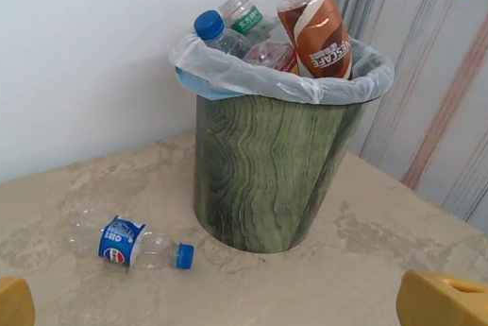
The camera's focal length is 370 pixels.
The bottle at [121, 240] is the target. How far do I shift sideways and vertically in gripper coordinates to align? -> 10.8cm left / 21.3cm down.
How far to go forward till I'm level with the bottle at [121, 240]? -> 28.2cm.
